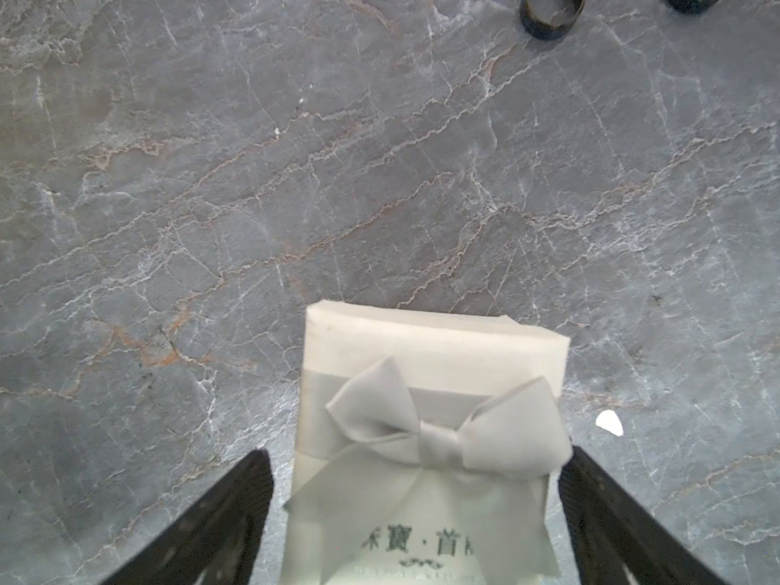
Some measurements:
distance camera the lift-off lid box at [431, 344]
8.7 centimetres

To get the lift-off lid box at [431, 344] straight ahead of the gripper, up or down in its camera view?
up

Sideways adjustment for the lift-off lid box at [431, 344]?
right by 0.6 centimetres

